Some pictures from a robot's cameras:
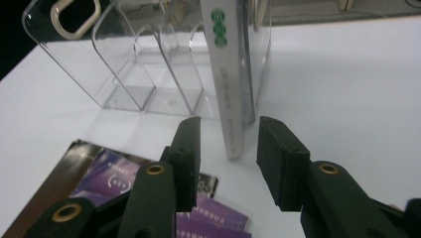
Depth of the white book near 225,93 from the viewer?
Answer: ~14.9 centimetres.
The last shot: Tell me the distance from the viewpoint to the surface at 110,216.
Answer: ~6.3 centimetres.
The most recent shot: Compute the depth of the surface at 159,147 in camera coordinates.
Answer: ~26.6 centimetres.
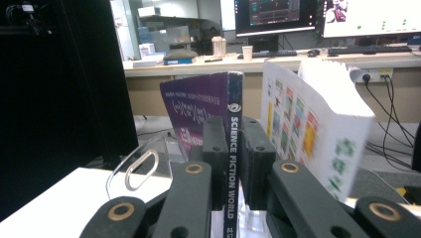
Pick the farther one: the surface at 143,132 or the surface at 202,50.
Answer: The surface at 202,50.
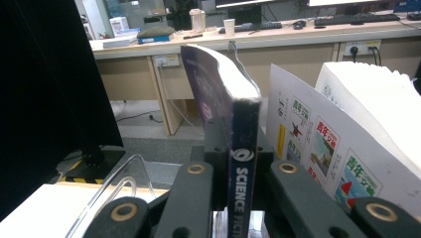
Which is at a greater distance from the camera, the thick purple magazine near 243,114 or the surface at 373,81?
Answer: The surface at 373,81.
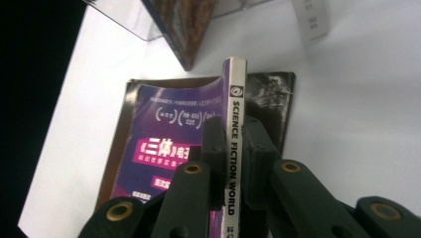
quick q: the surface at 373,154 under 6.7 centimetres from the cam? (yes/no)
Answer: No.
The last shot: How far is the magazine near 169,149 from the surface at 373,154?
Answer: ~14.8 centimetres.
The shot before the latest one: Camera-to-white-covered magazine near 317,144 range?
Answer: ~13.4 centimetres.
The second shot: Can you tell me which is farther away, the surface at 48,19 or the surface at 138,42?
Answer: The surface at 138,42.
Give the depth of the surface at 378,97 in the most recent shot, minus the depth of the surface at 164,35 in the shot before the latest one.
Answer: -135.7 centimetres.
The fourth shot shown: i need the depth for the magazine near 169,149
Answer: ~19.4 centimetres.
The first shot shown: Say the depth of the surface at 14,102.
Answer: ~39.7 centimetres.
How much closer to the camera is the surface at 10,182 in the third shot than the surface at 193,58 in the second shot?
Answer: 53.0 centimetres.
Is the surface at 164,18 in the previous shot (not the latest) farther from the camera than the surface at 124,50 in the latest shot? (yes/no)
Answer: Yes.
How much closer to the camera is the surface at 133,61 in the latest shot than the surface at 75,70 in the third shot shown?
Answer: 89.4 centimetres.
